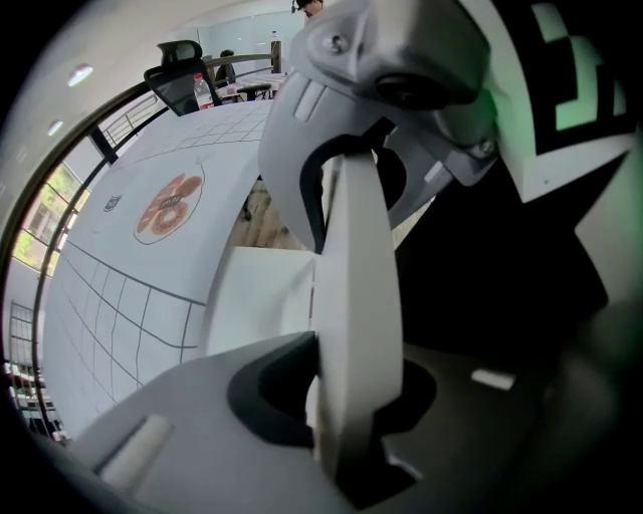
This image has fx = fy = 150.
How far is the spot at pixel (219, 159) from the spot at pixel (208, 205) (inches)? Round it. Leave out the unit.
5
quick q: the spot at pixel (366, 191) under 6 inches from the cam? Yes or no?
Yes.
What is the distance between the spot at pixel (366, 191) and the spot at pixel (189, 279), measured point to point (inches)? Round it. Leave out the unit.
7
